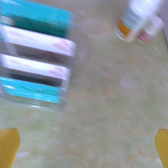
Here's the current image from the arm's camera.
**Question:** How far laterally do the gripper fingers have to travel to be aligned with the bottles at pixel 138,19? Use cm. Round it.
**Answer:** 8 cm right

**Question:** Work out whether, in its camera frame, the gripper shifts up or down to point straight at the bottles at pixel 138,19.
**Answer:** up

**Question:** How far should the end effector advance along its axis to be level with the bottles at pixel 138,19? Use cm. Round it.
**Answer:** 19 cm

